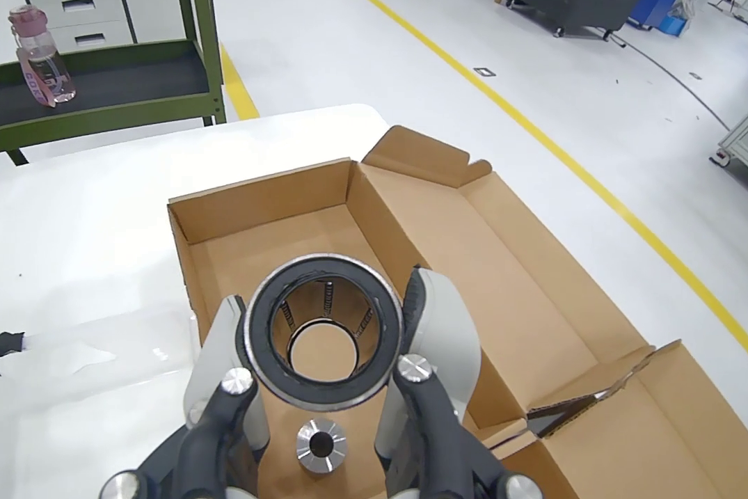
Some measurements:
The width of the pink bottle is 9.7 centimetres.
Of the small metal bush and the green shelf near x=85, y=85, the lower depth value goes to the small metal bush.
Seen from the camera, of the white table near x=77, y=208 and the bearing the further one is the white table.
